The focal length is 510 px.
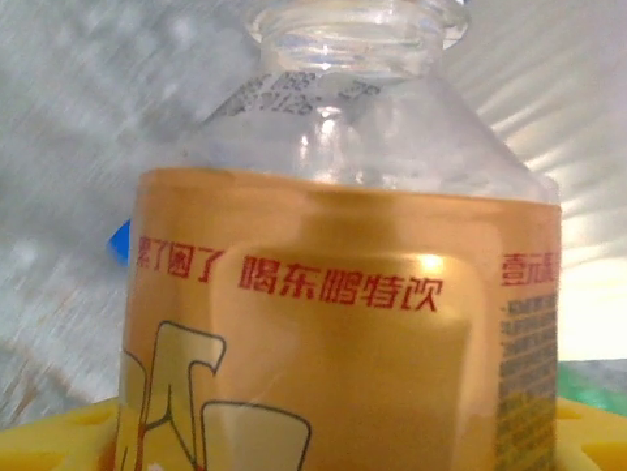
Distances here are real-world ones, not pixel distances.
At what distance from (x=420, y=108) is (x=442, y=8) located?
0.01m

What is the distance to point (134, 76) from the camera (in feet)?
0.96

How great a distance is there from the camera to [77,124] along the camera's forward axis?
26.8cm

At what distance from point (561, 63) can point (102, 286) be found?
224 millimetres

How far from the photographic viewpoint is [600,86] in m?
0.17

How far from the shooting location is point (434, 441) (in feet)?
0.17

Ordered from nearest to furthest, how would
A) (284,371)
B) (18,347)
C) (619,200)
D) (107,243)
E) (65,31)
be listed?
(284,371) < (619,200) < (18,347) < (107,243) < (65,31)

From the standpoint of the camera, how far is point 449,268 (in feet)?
0.17

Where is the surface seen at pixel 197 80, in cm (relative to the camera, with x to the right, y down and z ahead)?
(-7.2, -9.7, 31.6)

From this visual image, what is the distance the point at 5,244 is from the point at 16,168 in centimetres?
3.8

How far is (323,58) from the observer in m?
0.06

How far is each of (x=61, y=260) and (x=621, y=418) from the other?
23.7 centimetres

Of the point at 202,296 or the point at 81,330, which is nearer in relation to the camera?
the point at 202,296

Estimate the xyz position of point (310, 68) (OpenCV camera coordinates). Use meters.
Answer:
(0.000, -0.021, 0.064)

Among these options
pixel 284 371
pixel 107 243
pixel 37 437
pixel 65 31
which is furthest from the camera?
pixel 65 31

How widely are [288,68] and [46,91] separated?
0.25 meters

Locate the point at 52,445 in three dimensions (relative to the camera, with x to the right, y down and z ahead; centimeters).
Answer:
(-3.7, 2.9, 7.1)

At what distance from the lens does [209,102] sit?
31.6 centimetres

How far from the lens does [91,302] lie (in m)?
0.25

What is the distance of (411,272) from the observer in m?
0.05

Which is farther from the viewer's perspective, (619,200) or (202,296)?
(619,200)

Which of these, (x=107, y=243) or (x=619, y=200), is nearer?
(x=619, y=200)

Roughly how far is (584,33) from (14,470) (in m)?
0.20
